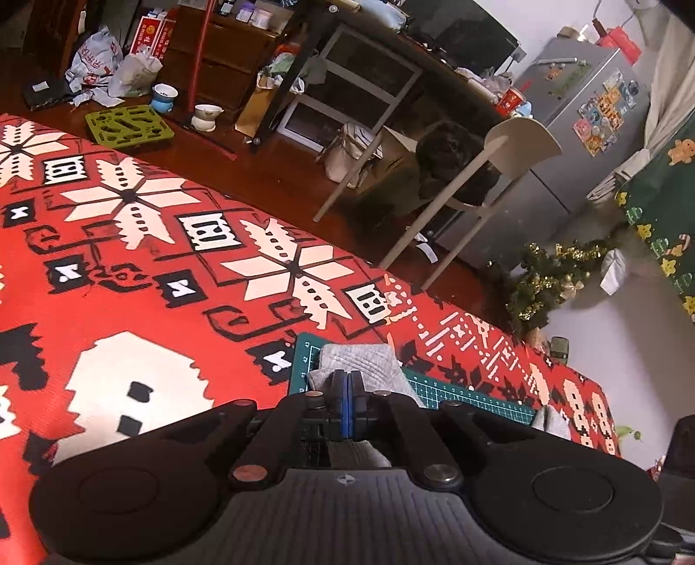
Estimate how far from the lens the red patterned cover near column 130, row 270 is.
I'd say 15.0 centimeters.
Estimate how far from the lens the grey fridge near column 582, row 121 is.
I'd say 95.0 centimeters.
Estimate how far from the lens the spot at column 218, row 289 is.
I'd say 17.8 centimeters.
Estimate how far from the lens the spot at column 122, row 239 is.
I'd say 15.6 centimeters.
